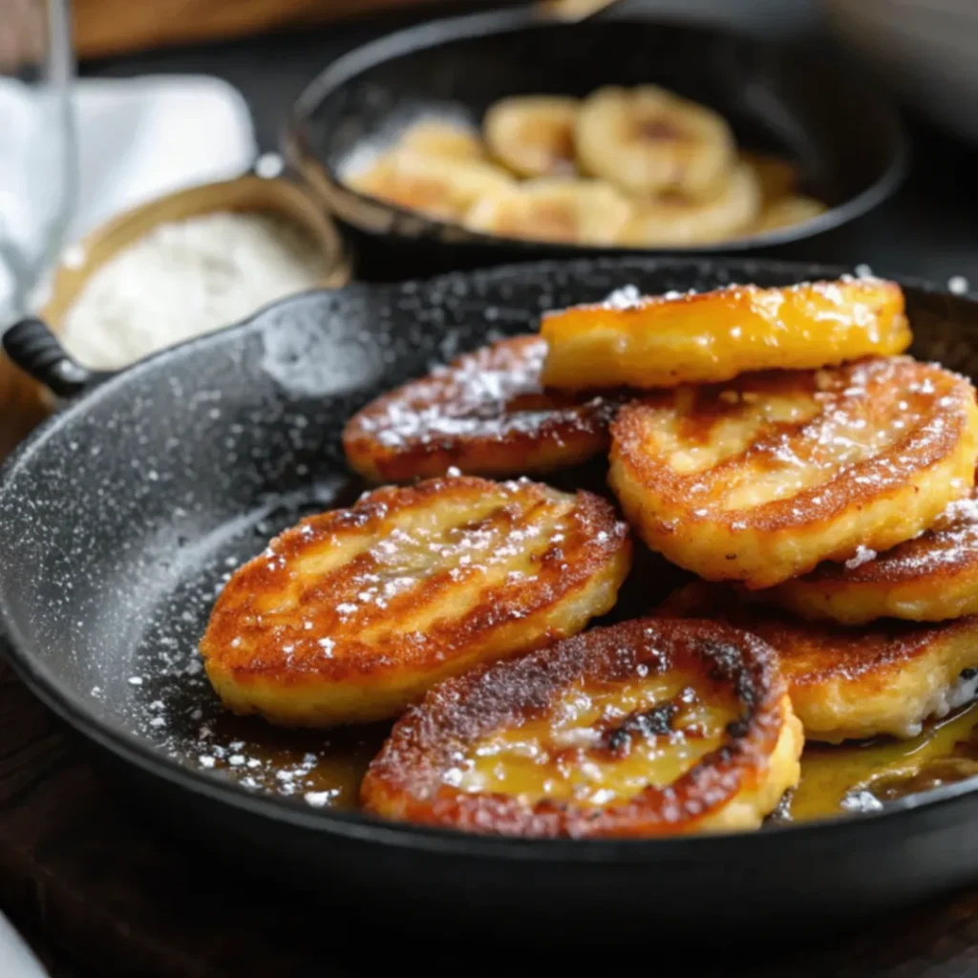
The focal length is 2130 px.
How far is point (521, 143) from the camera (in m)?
0.566
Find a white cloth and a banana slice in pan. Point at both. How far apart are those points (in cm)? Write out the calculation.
White cloth: pixel (155, 139), depth ~ 57.0 cm
Banana slice in pan: pixel (600, 739), depth ~ 32.2 cm
Offset in the image plane ~ 16.9 cm
Depth offset = 57.0 - 32.2 = 24.8 cm
Straight-line distance = sqrt(offset in the image plane**2 + depth offset**2) = sqrt(16.9**2 + 24.8**2) = 30.0 cm
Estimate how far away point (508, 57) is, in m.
0.597
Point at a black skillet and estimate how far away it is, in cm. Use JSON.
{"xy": [583, 62], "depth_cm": 59.9}
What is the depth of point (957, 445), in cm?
35.2
